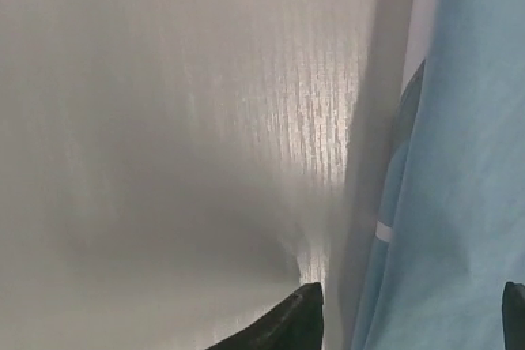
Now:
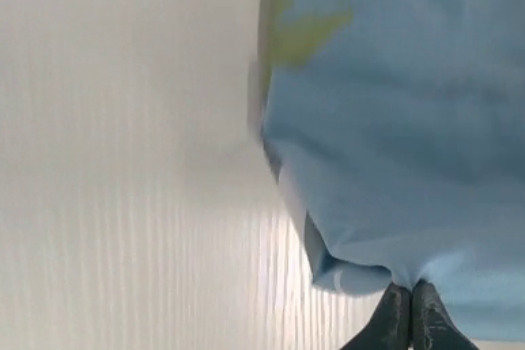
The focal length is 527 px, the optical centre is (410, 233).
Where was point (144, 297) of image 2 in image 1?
out of view
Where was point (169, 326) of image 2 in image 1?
out of view
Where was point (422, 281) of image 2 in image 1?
moved
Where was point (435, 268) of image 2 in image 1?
moved
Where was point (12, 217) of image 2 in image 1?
out of view
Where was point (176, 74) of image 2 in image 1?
out of view
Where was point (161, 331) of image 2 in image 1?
out of view
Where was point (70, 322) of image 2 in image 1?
out of view
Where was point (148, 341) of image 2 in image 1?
out of view
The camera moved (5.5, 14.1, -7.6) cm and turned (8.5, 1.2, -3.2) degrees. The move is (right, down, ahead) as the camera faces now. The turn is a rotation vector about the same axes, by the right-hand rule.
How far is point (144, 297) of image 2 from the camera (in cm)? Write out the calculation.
Match in image 1: out of view, so can't triangulate
Depth by eye: about 23.8 cm
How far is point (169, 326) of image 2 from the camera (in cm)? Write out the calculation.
Match in image 1: out of view, so can't triangulate
Depth by eye: about 24.6 cm
